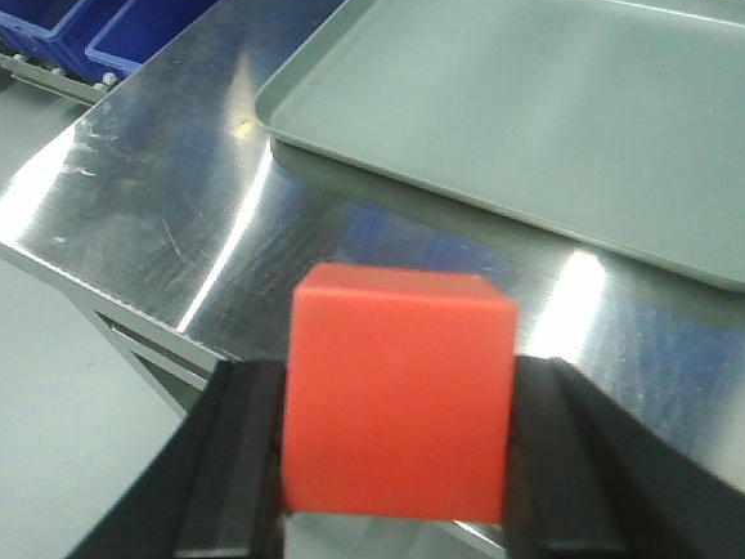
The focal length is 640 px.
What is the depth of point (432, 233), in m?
0.359
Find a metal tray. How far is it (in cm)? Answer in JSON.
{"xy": [610, 111], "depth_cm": 39.3}
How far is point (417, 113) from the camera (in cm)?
41.1
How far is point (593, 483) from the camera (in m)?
0.084
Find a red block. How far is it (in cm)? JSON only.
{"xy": [402, 356], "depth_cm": 9.3}
